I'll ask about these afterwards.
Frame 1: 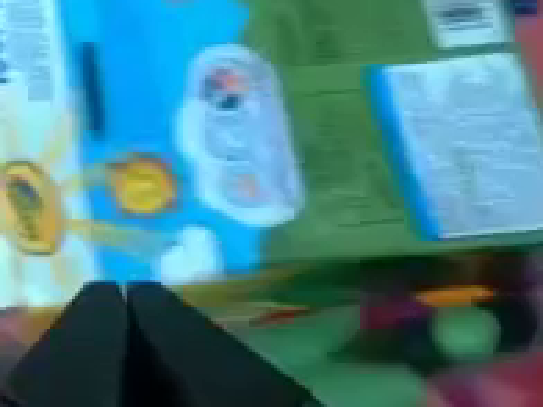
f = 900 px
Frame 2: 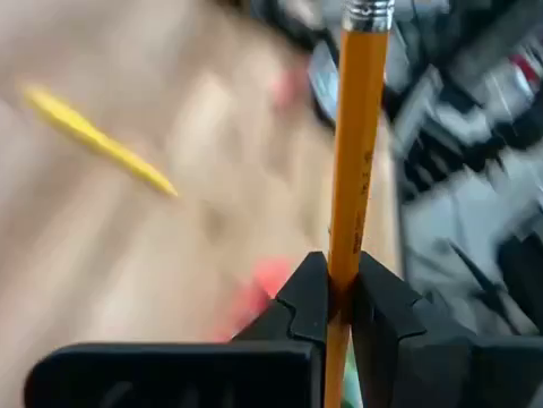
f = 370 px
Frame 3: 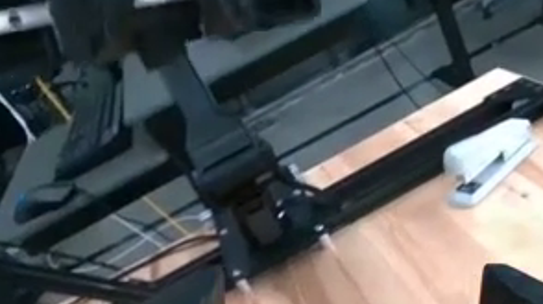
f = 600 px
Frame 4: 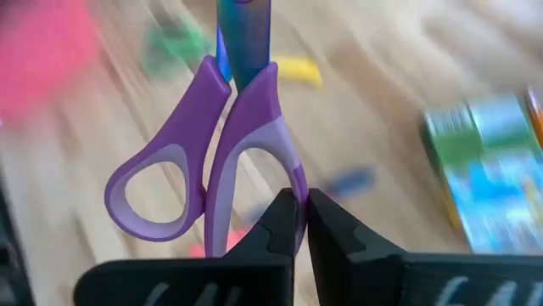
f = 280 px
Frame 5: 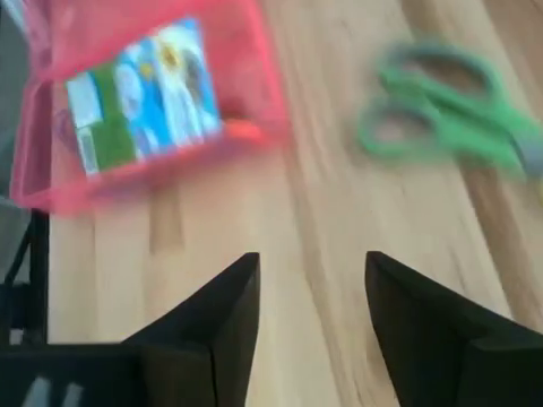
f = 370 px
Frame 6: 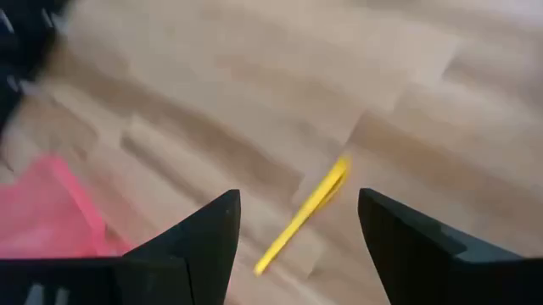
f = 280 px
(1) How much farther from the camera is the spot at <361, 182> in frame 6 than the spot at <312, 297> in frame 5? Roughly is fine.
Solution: 4cm
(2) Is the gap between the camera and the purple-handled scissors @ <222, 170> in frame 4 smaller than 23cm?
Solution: yes
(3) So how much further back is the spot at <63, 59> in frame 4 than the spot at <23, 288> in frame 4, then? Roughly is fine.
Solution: ~10cm
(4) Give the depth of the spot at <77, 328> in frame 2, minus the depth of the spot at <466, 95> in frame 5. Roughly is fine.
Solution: 6cm
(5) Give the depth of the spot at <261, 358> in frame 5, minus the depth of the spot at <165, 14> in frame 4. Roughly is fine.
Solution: -19cm
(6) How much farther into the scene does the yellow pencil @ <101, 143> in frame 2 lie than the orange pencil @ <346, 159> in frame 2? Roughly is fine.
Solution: ~27cm
